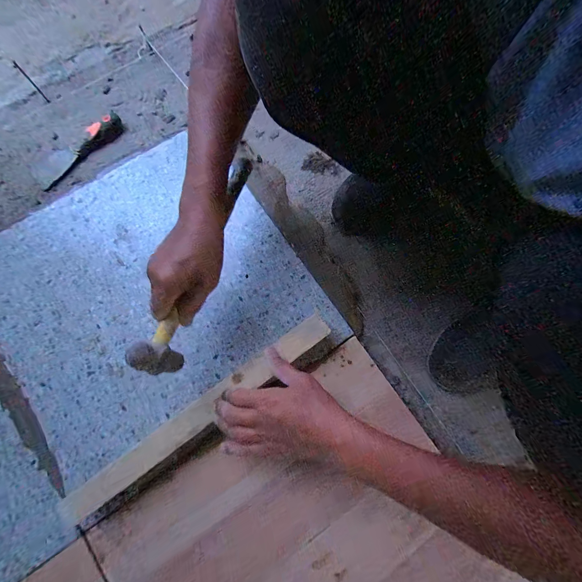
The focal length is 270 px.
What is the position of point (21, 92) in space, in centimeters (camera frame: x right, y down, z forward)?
(-60.3, -44.4, 60.6)

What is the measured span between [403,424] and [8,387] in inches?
24.50

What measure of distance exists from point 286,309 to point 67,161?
0.541m

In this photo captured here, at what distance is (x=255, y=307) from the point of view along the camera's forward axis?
1.513 ft

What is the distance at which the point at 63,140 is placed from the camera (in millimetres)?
552

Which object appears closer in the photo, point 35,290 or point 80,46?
point 35,290

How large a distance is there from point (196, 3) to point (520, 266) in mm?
914

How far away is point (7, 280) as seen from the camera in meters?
0.467

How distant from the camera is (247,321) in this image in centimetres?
45.8

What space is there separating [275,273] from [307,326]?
0.122 metres

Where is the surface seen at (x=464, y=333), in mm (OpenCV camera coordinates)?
(298, 73, 464)

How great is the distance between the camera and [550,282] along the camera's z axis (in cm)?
40.8

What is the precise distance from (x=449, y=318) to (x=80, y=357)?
628 mm

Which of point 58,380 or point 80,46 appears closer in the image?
point 58,380

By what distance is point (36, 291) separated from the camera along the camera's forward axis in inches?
18.28

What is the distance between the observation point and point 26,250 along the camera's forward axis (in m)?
0.477

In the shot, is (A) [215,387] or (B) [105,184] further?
(B) [105,184]

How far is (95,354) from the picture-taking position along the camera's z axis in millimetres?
444

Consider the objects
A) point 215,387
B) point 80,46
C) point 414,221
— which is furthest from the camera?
point 80,46

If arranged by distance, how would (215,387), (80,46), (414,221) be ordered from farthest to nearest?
(80,46) > (414,221) > (215,387)

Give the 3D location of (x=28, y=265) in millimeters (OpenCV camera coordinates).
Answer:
(-458, -45, 472)

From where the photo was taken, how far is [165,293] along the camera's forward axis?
0.300m
